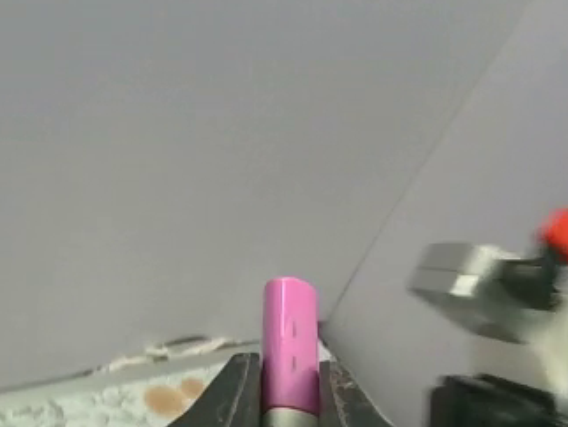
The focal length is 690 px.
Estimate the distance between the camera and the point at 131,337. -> 693 mm
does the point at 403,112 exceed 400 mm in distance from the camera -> yes
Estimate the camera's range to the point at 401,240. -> 827 mm
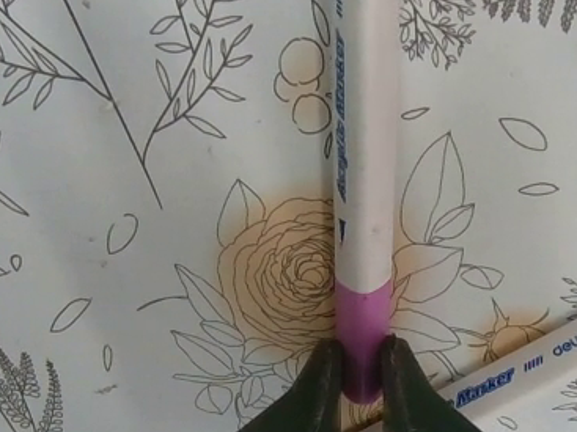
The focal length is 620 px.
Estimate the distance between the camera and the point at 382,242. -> 130 mm
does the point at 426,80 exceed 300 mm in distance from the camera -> no
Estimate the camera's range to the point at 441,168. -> 134 mm
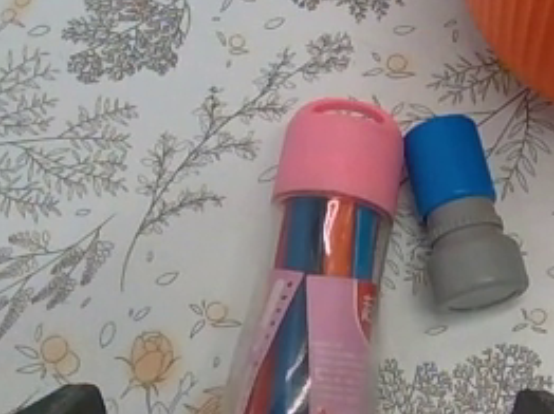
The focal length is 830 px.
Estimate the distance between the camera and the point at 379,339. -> 293 mm
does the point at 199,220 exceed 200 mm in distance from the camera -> yes
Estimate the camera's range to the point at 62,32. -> 358 mm
